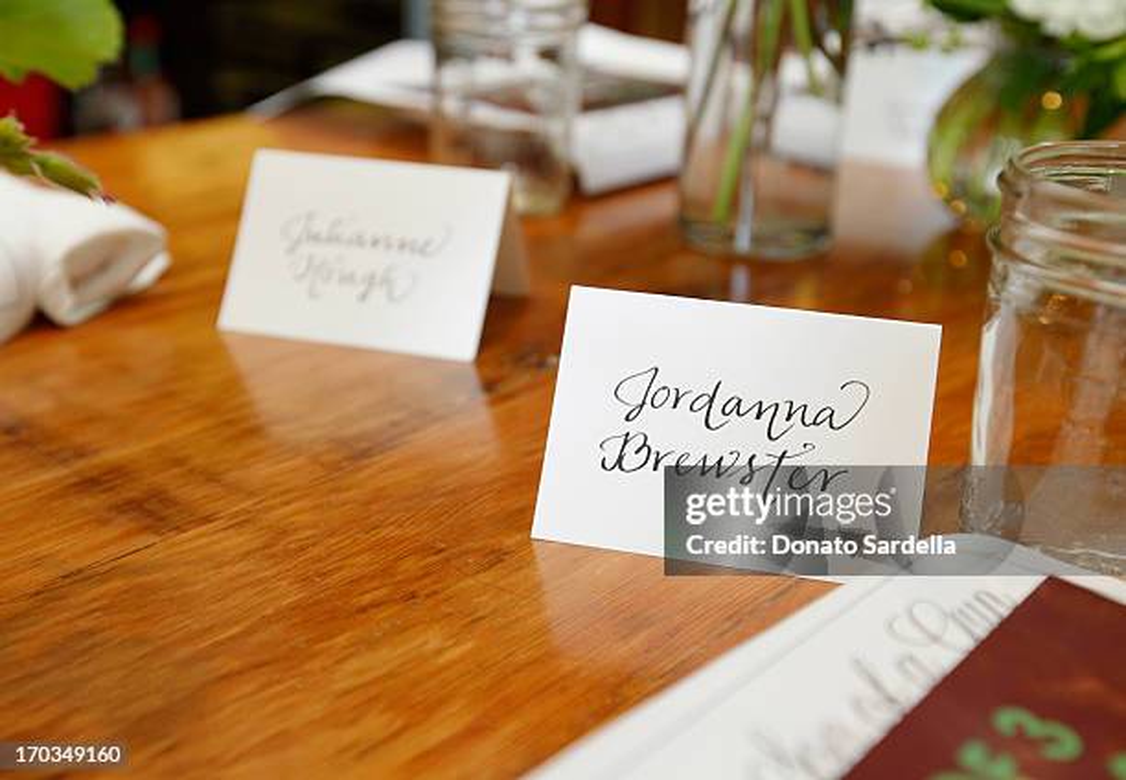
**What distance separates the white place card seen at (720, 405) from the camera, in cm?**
44.2 centimetres

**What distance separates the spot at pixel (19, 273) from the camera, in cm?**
55.5 centimetres

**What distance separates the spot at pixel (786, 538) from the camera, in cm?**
43.8 centimetres

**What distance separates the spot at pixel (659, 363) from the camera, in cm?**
44.5 centimetres

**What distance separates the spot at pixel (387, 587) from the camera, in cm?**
42.7 centimetres

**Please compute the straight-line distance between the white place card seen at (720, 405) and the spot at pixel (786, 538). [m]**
0.033 metres

